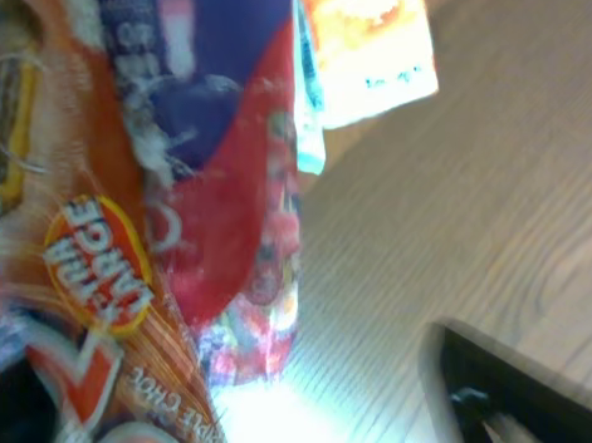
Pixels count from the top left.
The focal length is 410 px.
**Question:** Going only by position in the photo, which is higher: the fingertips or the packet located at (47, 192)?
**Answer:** the packet located at (47, 192)

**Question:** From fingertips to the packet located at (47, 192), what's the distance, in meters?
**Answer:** 0.056

